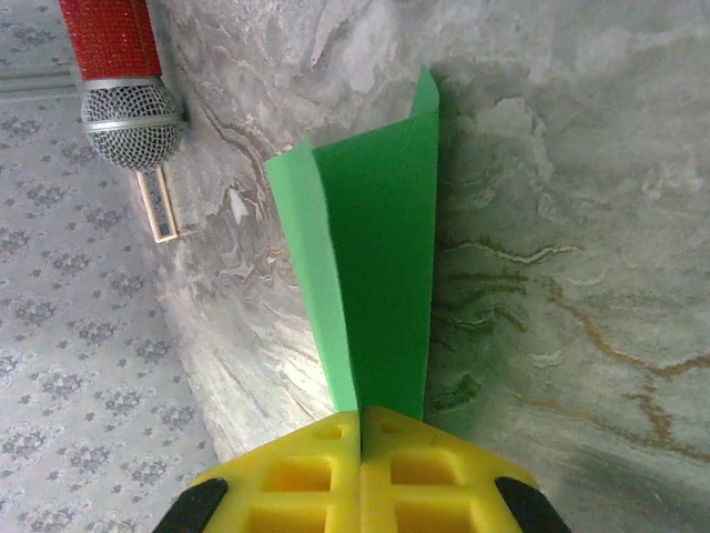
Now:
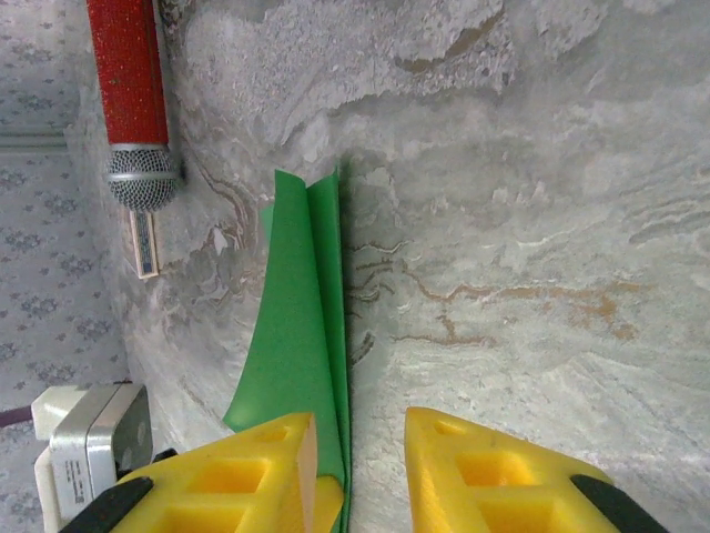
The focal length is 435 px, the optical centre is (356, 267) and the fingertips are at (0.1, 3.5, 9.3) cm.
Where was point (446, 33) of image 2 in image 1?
out of view
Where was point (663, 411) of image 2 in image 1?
out of view
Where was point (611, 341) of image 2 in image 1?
out of view
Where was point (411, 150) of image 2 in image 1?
[600, 55]
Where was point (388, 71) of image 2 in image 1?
out of view
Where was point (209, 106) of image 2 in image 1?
[203, 13]
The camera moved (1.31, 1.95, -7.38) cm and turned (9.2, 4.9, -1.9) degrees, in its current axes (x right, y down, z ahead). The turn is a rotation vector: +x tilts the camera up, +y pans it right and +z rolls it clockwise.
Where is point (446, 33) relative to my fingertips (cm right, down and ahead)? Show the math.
Same point in image 1: out of view, so can't triangulate
Depth by eye ~ 12.5 cm
Right of the camera = (x - centre x) * depth / focal length = (446 - 356) * 12.5 / 435 = 2.6 cm
Down from the camera = (y - centre y) * depth / focal length = (33 - 267) * 12.5 / 435 = -6.7 cm
From the fingertips = (right, down, depth) - fingertips = (2.6, -6.7, 12.5) - (0.1, 3.5, 9.3) = (2.5, -10.2, 3.2) cm
Between the fingers? no
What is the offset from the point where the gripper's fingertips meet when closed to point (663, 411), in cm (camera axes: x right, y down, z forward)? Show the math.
Same point in image 1: out of view, so can't triangulate
Depth by eye ~ 10.0 cm
Right of the camera ~ 7.2 cm
Down from the camera ~ 3.4 cm
From the fingertips = (right, down, depth) - fingertips = (7.2, 3.4, 10.0) - (0.1, 3.5, 9.3) = (7.1, -0.1, 0.7) cm
Between the fingers? no
